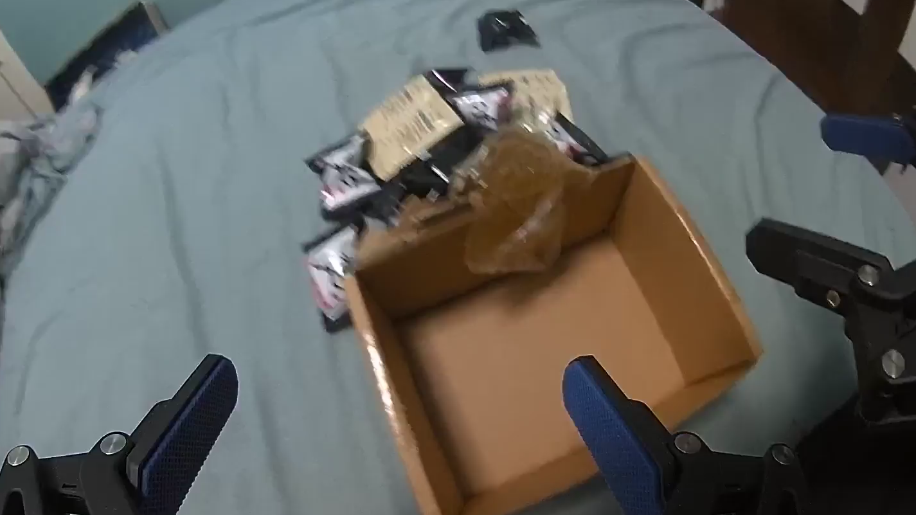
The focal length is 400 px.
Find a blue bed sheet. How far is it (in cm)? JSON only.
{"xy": [164, 258], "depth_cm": 32.9}
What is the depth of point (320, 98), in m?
0.40
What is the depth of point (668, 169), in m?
0.27
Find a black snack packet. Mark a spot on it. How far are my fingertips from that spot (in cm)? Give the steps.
Where the fingertips would meet: pixel (401, 348), depth ≈ 13.1 cm
Black snack packet: pixel (328, 254), depth ≈ 26.1 cm
Forward = object depth - fingertip depth = 26.1 - 13.1 = 13.0 cm
Right of the fingertips ≈ -4.8 cm
Down from the fingertips ≈ -2.8 cm
Straight-line distance = √(forward² + right² + down²) = √(13.0² + (-4.8)² + (-2.8)²) = 14.1 cm
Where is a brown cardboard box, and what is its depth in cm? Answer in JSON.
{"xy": [468, 353], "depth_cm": 23.6}
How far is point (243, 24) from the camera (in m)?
0.59
